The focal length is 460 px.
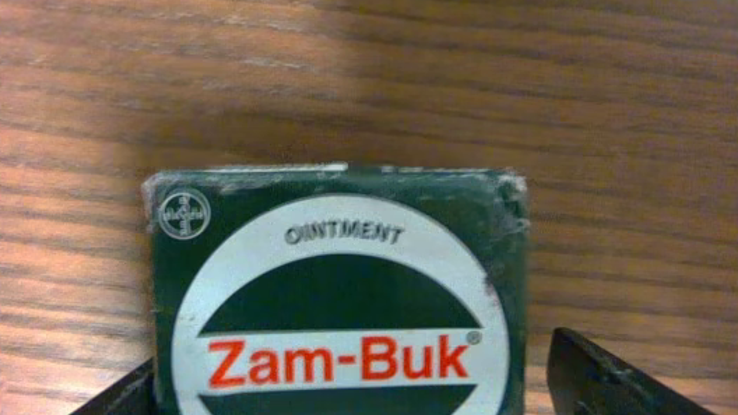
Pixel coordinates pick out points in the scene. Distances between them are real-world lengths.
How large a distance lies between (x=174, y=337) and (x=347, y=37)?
0.225 ft

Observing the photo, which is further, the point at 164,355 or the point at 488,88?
the point at 488,88

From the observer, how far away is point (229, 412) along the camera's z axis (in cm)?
7.3

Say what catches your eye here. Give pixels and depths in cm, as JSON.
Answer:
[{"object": "small green ointment box", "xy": [337, 245], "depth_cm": 7.4}]

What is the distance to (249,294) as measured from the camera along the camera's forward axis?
0.07 meters

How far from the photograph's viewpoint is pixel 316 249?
0.241 ft

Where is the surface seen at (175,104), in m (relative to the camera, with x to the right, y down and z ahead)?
(-0.041, -0.022, 0.095)

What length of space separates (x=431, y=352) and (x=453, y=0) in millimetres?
74

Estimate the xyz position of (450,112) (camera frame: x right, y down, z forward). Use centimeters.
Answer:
(1.8, -2.1, 10.1)

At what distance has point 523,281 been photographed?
3.06 inches

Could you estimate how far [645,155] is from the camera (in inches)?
4.20

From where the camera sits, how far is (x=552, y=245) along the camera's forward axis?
10.6cm

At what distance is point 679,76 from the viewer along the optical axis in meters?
0.11

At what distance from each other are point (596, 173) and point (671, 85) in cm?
2.7

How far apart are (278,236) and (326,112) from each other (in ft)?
0.12

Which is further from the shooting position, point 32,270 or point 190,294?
point 32,270

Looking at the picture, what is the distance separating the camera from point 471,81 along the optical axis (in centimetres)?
10.1
